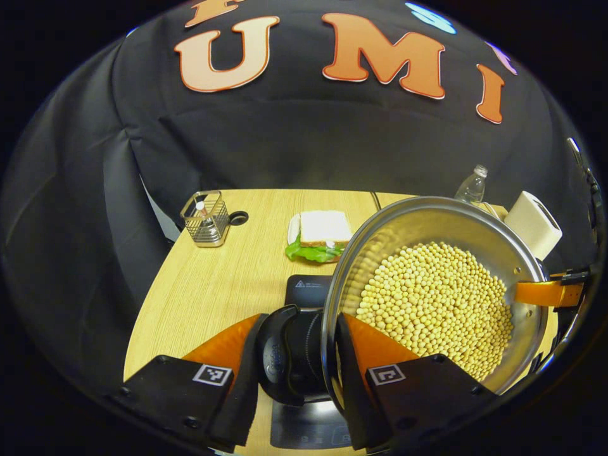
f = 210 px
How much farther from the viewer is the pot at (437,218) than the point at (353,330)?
The pot at (437,218) is farther by 0.082 m.

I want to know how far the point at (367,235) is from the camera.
It's roughly 0.156 m from the lens.

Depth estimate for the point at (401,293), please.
Approximately 0.171 m.

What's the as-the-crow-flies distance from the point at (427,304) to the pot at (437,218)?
0.104 m

